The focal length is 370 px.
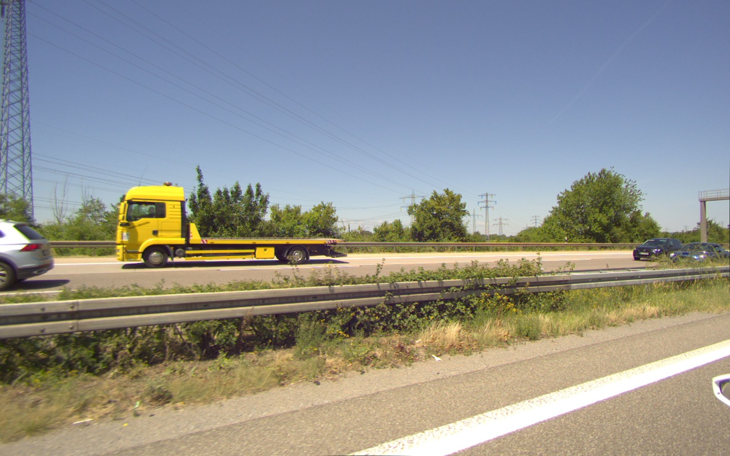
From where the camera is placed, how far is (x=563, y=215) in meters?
46.7

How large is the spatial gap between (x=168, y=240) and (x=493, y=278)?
12.6 metres

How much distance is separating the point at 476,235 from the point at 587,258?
12997mm

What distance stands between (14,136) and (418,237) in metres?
41.2

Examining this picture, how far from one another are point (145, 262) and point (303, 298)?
775 centimetres

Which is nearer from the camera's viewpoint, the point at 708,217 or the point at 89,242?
the point at 89,242

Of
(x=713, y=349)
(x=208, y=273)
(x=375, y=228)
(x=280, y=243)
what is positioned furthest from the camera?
(x=375, y=228)

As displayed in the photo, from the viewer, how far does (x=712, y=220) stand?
205ft

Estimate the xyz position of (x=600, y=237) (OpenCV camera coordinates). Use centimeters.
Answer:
(2883, 82, 4631)

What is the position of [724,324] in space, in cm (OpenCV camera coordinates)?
(601, 152, 632)

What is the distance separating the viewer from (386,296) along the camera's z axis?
546cm

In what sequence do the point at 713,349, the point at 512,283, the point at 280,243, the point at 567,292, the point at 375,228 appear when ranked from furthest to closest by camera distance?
the point at 375,228 → the point at 280,243 → the point at 567,292 → the point at 512,283 → the point at 713,349

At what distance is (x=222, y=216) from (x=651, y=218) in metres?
58.5

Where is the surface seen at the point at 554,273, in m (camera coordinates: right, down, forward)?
(3.70, 0.81, 7.40)

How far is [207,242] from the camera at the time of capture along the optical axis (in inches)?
616

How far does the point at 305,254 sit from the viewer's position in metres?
17.0

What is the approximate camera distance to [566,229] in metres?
45.4

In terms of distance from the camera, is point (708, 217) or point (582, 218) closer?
point (582, 218)

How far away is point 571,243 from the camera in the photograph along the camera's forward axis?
140ft

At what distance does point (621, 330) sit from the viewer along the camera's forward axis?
6.00 m

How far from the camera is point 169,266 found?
45.9 ft

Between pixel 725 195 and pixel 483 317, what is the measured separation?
65.6 meters
